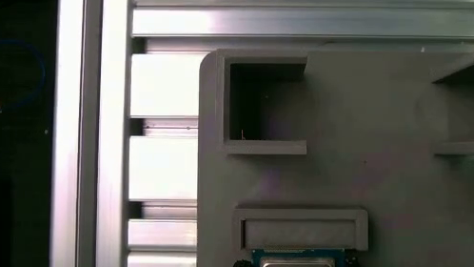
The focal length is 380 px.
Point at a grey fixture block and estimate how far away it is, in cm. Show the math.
Position in the image: (262, 227)
Opposite edges: (232, 228), (367, 229)
Apparent size = sqrt((367 - 232)^2 + (229 - 228)^2) = 135 px
True size ≈ 5.8 cm
Distance = focal length * true size / apparent size = 380 * 5.8 / 135 = 16.3 cm
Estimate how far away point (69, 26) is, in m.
0.184
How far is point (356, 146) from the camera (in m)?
0.174
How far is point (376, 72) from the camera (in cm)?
17.5
